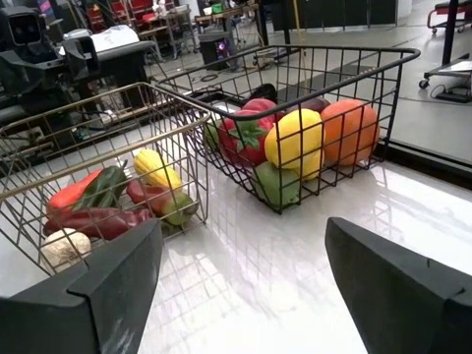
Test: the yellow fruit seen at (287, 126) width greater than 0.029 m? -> Yes.
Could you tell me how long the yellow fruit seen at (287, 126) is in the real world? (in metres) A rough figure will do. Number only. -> 0.07
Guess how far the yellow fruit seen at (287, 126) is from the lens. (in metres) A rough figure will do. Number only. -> 0.33
